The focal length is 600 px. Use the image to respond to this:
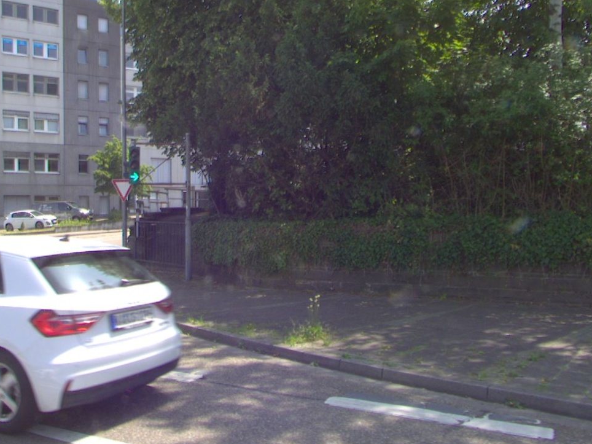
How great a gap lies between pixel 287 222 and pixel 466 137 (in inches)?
149

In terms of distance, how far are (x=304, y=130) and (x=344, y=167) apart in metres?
1.11

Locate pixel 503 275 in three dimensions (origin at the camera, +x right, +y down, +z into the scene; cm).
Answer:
(335, 85, 1072)

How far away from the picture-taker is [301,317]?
30.1 feet

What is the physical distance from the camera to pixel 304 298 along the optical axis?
11.2 m

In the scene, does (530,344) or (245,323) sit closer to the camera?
(530,344)

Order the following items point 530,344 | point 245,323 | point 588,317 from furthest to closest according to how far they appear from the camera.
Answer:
point 588,317, point 245,323, point 530,344

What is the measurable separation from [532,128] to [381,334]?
4.56m

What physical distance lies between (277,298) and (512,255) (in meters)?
3.97

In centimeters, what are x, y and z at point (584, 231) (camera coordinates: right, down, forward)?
(435, 15, 1024)

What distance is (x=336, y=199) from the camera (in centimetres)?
1206

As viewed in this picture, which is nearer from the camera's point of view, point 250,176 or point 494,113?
point 494,113

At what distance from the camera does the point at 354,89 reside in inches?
415

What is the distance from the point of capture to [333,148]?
12.3 m

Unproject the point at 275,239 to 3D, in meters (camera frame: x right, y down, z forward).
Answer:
(-0.44, 0.34, 12.27)

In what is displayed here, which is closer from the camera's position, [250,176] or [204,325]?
[204,325]

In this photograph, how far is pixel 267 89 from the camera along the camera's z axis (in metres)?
12.0

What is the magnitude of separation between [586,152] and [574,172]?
44.9 inches

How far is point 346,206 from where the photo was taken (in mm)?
12870

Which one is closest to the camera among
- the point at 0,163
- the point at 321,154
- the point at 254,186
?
the point at 321,154

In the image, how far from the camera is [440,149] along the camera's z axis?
1123 cm

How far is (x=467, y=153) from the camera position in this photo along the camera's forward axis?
39.0ft

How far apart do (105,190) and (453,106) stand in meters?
40.1
